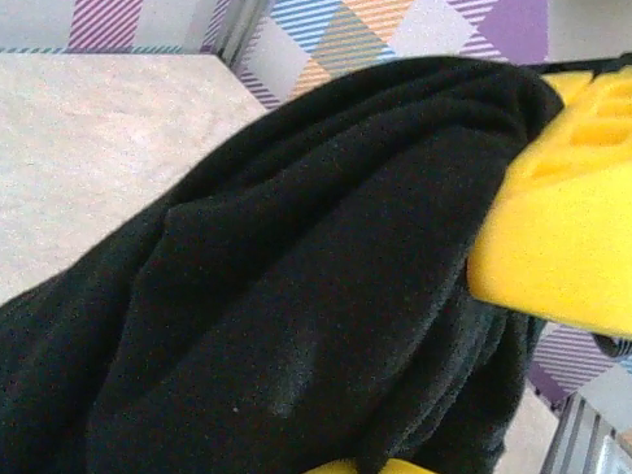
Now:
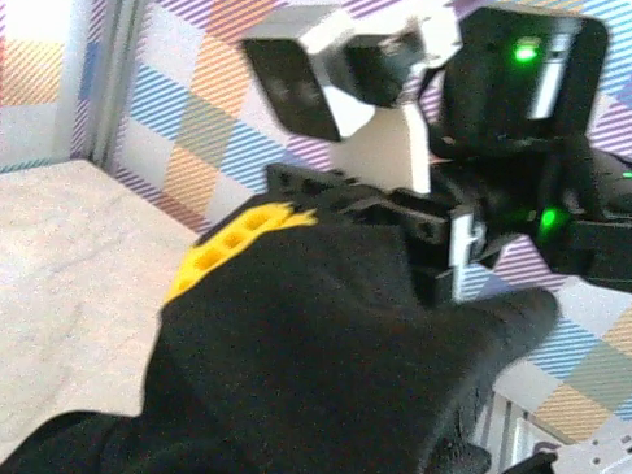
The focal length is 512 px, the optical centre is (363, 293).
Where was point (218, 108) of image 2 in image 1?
[368, 27]
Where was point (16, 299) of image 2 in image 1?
[136, 193]
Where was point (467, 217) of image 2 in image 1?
out of view
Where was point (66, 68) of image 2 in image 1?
out of view
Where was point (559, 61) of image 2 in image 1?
out of view
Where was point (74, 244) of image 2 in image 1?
[196, 146]
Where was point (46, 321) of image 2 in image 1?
hidden
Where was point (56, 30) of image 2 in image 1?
out of view
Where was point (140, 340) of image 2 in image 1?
hidden
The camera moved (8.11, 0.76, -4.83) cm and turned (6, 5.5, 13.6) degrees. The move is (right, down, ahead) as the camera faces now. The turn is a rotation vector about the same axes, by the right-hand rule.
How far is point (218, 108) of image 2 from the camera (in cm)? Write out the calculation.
Match in image 1: (368, 27)
Lens distortion: small
Corrected for the turn = (368, 27) rotated by (-6, -5.5, -13.6) degrees = (266, 101)
Disparity in x = 266 − 218 = 48 px
Pixels from centre = 266 − 363 = -97 px
Depth = (focal length × move right − pixels from centre × move ahead) ÷ disparity = (512 × 8.11 − (-97) × (-4.83)) ÷ 48 = (4152.32 − 468.51) ÷ 48 = 3683.81 ÷ 48 = 76.7 cm
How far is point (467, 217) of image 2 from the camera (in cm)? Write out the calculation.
Match in image 1: out of view, so can't triangulate
Depth ≈ 18.9 cm
